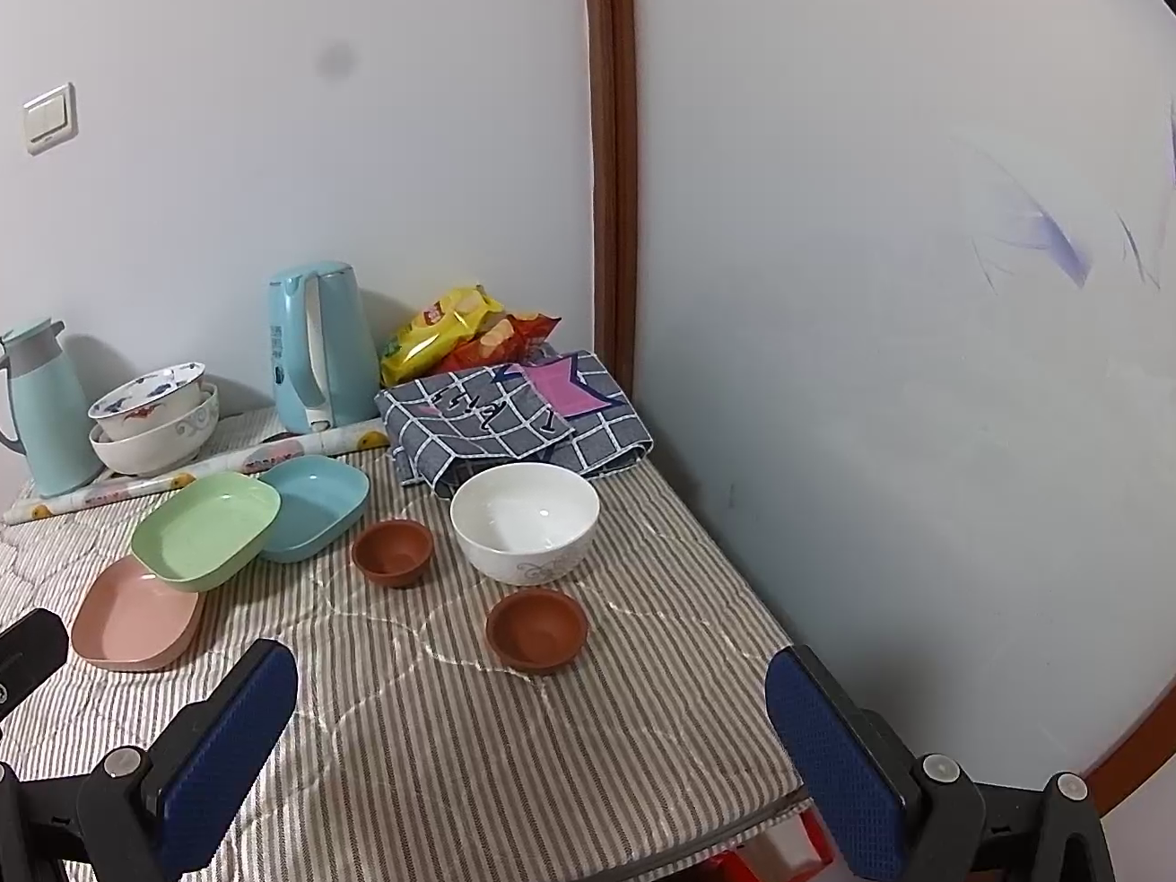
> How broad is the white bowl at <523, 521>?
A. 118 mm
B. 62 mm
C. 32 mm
A
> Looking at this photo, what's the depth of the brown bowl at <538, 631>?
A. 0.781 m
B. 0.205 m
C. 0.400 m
C
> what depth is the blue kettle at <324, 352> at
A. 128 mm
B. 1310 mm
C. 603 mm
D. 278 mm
C
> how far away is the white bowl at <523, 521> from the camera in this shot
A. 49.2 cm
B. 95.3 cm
A
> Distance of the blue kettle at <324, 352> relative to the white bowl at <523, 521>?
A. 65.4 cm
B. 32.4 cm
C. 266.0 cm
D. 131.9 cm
B
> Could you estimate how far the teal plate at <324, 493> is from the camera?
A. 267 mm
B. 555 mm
B
